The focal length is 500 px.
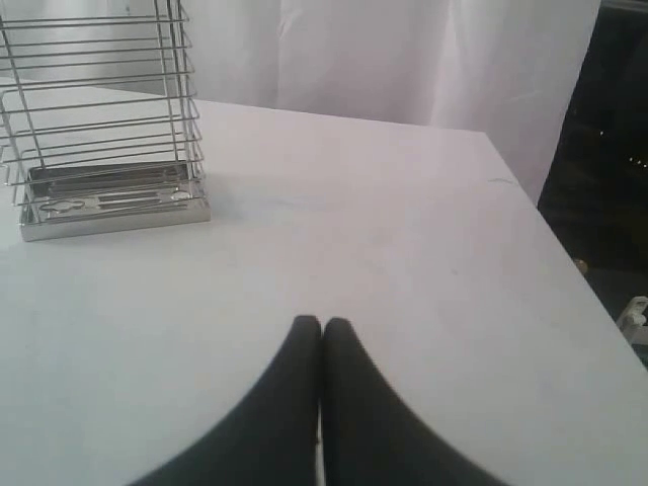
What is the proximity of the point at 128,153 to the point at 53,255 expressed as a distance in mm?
194

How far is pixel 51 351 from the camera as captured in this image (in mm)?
318

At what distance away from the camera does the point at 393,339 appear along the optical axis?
345 millimetres

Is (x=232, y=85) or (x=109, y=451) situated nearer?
(x=109, y=451)

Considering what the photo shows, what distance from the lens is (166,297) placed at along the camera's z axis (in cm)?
36.8

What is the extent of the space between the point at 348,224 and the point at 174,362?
0.692 feet

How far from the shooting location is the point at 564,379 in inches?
12.76

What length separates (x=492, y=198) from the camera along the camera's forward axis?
1.736 feet

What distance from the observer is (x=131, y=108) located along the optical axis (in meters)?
0.68

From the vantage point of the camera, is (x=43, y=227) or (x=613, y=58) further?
(x=613, y=58)

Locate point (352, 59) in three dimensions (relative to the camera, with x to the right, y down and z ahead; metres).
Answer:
(0.044, -0.235, 0.731)

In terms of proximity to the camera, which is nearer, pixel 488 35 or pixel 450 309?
pixel 450 309

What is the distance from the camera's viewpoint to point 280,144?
61.9cm

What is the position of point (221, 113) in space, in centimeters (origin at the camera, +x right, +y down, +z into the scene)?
(-14.2, -14.8, 69.7)

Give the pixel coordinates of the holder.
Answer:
[101, 111]

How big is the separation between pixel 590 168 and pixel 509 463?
169.0cm

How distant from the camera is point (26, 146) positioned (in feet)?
1.86

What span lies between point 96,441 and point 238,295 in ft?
0.44
